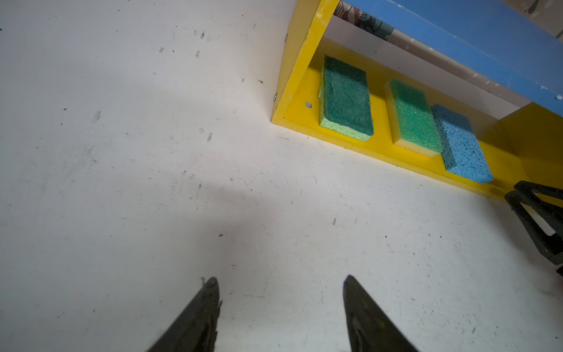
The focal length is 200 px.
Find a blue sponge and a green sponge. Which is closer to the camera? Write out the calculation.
Blue sponge: pixel (462, 153), depth: about 30.3 cm
Green sponge: pixel (343, 92), depth: about 26.3 cm
Depths: 26.3 < 30.3
Answer: green sponge
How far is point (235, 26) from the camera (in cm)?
29.8
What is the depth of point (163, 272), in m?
0.15
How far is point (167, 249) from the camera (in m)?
0.16
